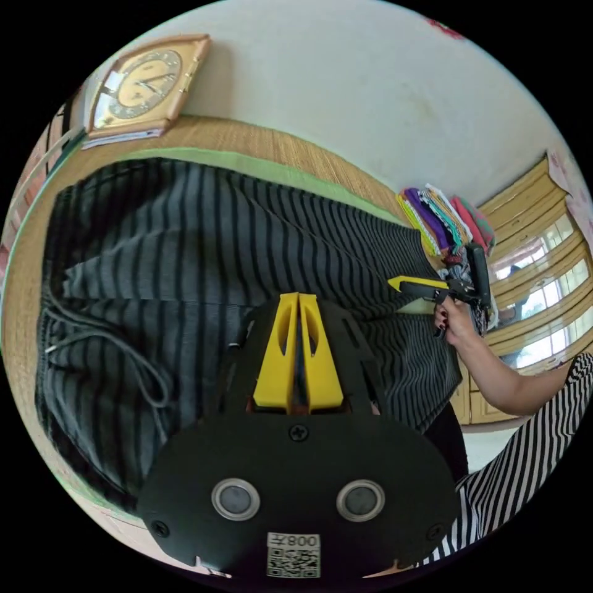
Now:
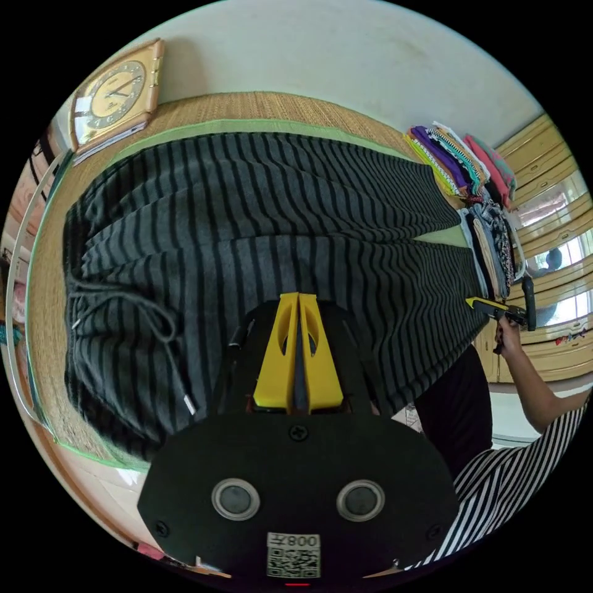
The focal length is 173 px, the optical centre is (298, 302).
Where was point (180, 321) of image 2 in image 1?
[175, 386]
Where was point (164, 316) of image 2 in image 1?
[155, 377]
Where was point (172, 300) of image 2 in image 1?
[166, 358]
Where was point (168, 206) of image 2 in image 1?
[173, 245]
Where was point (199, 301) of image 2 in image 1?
[198, 367]
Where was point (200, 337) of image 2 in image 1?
[197, 406]
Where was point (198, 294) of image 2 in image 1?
[198, 359]
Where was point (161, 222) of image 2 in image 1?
[163, 262]
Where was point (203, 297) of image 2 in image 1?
[203, 363]
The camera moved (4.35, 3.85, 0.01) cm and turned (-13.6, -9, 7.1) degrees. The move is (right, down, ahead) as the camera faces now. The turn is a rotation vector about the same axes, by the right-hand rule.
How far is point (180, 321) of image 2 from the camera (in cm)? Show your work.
In image 1: (175, 386)
Lens distortion: too large to triangulate
Estimated depth ≈ 17.1 cm
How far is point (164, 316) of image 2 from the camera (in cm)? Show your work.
In image 1: (155, 377)
Lens distortion: too large to triangulate
Estimated depth ≈ 16.8 cm
